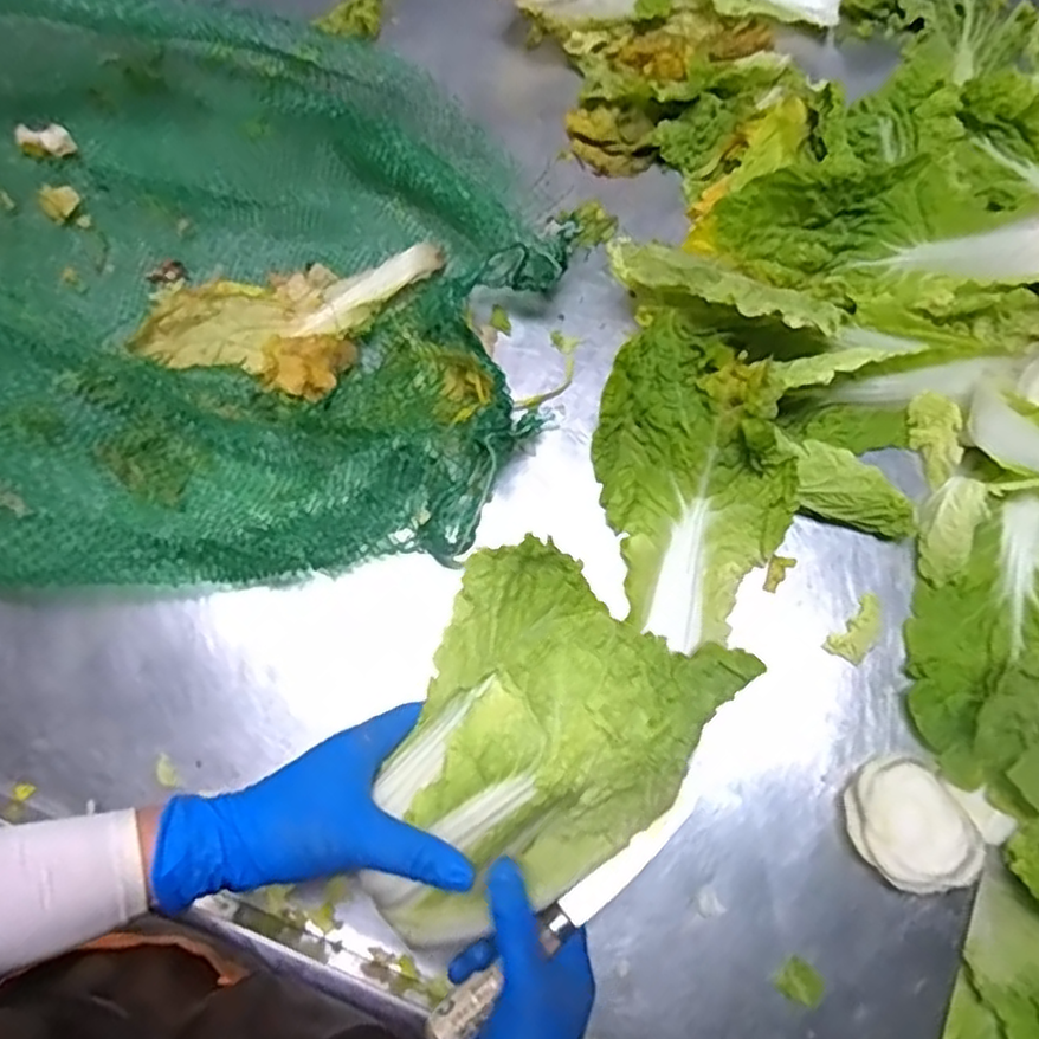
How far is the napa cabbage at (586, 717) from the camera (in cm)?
47.8
